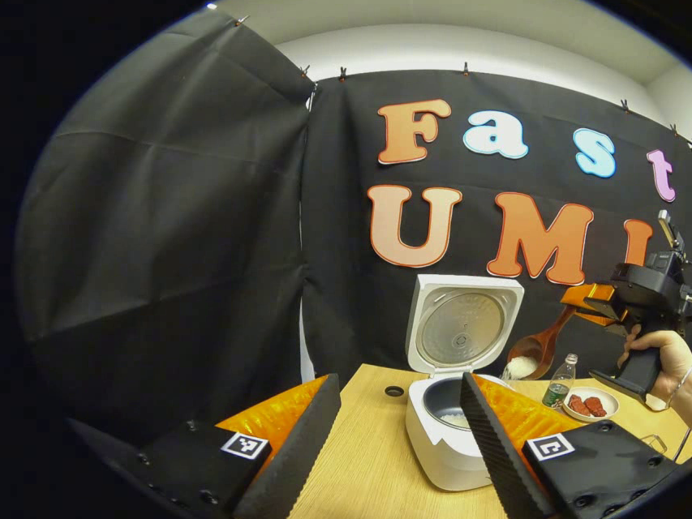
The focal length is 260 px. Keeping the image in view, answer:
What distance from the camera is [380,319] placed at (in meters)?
0.96

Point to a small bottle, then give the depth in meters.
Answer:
[554, 392], 0.391 meters

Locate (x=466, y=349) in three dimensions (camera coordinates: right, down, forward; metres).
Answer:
(0.254, 0.223, 0.483)

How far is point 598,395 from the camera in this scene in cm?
39.1

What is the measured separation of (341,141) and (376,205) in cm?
35.3

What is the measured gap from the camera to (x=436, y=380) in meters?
0.48

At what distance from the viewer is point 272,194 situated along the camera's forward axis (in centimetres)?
86.0

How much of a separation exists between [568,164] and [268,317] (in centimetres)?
123.8

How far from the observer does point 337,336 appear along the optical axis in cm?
104.8

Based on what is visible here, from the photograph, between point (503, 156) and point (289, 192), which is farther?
point (289, 192)

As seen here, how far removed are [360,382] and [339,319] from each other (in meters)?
0.35

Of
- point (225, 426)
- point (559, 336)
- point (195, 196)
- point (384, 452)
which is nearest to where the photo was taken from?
point (225, 426)

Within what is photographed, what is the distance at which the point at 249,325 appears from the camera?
0.79 meters

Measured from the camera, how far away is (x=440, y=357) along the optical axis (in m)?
0.49

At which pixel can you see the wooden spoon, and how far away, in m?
[539,347], 0.304 m

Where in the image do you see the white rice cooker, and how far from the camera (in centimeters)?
(441, 452), 25.4 centimeters

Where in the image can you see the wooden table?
(367, 497)

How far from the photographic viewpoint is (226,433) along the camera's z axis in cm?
7.0

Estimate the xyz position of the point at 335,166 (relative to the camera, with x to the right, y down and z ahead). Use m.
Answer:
(-0.055, -0.414, 0.969)

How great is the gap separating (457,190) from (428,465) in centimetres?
86.6

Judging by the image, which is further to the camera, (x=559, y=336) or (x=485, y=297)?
(x=559, y=336)
